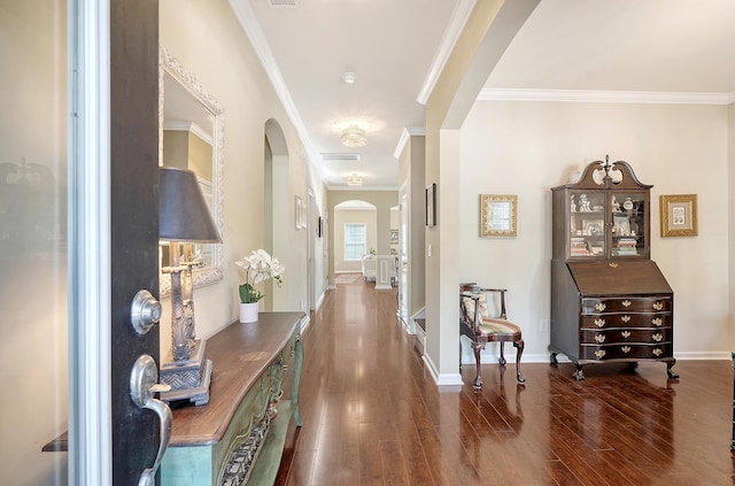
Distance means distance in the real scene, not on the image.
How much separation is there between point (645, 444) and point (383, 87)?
357 centimetres

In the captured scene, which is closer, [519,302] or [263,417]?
[263,417]

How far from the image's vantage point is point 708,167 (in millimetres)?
3840

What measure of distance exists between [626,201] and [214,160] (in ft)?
12.8

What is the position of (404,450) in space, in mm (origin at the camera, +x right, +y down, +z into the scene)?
(235, 1310, 2168)

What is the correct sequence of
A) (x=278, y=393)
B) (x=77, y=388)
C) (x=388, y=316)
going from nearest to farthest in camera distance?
1. (x=77, y=388)
2. (x=278, y=393)
3. (x=388, y=316)

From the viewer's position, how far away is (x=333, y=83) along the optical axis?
11.2ft

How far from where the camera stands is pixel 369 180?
8758mm

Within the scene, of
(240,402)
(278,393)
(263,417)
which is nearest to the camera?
(240,402)

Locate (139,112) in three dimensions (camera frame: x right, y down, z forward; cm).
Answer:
(-41, -24, 62)

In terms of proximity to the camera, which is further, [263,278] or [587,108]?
[587,108]

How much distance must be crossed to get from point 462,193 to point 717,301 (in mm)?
3088

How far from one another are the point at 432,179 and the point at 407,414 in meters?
2.17

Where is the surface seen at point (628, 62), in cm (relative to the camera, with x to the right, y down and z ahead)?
(238, -164, 314)

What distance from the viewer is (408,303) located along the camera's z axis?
5035mm

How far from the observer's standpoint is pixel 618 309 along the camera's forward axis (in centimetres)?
328

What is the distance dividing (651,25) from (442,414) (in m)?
3.32

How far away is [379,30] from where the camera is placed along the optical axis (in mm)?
2570

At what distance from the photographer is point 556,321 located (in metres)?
3.62

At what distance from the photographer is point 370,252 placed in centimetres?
1285

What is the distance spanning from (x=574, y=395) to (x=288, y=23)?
12.4ft

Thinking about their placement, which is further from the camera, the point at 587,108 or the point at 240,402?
the point at 587,108

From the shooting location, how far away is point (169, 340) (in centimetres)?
141
